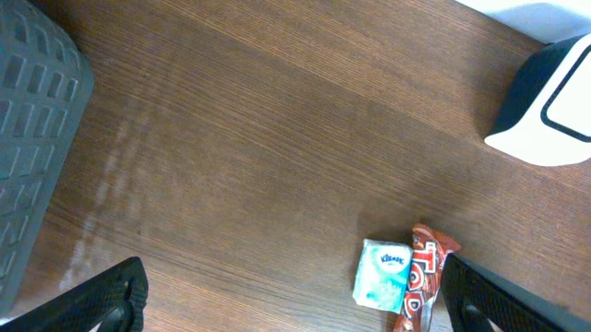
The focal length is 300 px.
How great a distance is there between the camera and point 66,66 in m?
0.268

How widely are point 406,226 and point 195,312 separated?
27.2cm

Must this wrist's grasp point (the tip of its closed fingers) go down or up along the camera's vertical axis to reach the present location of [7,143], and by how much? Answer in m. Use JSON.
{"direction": "up", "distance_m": 0.052}

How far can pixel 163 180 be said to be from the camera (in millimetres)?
341

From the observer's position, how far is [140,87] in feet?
1.100

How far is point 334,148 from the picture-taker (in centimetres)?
35.4

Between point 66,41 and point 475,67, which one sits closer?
point 66,41

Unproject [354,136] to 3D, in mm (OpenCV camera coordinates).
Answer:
(68, -37, 355)

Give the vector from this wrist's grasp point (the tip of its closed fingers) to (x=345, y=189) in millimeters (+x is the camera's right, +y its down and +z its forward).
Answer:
(59, -7, 262)

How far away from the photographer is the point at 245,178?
0.348 m

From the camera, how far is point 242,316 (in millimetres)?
354

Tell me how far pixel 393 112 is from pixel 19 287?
0.473 m

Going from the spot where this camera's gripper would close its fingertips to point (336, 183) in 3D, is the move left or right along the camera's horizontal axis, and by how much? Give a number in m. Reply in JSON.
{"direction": "right", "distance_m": 0.048}

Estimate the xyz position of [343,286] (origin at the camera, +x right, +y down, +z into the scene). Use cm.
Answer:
(5.7, 14.5, 36.2)

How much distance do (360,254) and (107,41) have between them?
38.0cm

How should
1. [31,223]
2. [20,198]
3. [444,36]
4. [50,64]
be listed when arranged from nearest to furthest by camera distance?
[50,64] → [20,198] → [31,223] → [444,36]

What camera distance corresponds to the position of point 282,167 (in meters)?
0.350

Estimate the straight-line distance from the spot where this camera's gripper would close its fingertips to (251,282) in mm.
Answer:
283

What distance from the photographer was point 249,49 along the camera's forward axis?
0.342 meters

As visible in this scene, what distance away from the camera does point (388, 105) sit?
0.356 m

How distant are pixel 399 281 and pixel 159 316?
279 millimetres

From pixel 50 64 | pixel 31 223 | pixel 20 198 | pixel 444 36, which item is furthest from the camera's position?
pixel 444 36

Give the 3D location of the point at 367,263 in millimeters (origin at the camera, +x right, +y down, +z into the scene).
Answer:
(79, 108, 336)

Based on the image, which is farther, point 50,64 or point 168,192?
point 168,192

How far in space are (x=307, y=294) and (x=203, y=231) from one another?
0.144 meters

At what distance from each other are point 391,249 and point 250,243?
0.161 meters
